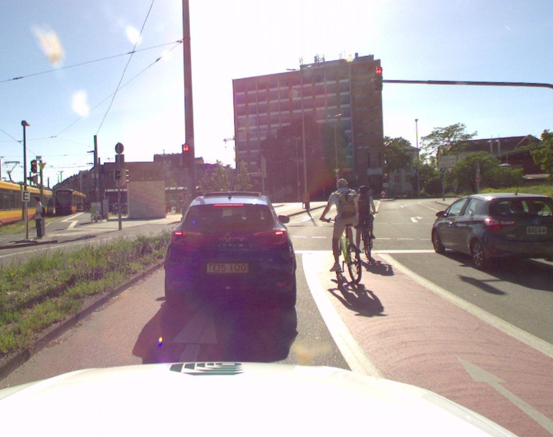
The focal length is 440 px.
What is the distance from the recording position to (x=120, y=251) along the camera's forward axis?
975 cm

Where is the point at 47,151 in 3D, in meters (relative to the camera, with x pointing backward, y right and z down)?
(-18.54, -10.64, -3.02)

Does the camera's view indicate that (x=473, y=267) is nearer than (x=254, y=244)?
No

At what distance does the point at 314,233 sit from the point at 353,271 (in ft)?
29.6

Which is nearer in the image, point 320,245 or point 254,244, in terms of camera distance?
point 254,244

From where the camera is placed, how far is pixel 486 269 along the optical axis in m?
9.50

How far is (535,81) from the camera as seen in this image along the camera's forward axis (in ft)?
56.5

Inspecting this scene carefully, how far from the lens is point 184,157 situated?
47.3 ft

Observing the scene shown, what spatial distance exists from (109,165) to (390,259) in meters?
63.0

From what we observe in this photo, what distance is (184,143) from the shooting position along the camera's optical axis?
47.4 ft

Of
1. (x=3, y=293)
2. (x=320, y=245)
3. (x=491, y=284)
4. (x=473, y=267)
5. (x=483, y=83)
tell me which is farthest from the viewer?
(x=483, y=83)

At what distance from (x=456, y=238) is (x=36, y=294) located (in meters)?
9.04

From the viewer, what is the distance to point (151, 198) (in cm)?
3204

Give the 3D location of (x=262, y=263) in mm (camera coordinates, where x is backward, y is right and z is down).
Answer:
(-5676, -232, 560)

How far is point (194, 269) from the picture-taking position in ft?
18.9

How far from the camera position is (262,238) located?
5.73 meters

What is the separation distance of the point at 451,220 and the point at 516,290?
3.81m

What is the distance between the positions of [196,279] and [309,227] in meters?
14.4

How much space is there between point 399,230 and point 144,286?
42.5 ft

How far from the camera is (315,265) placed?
9728 mm

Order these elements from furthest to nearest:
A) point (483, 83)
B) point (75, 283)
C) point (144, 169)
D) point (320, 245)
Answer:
1. point (144, 169)
2. point (483, 83)
3. point (320, 245)
4. point (75, 283)

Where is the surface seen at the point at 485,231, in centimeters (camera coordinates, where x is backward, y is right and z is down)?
(-928, 385, 22)

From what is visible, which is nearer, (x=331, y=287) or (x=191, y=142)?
(x=331, y=287)
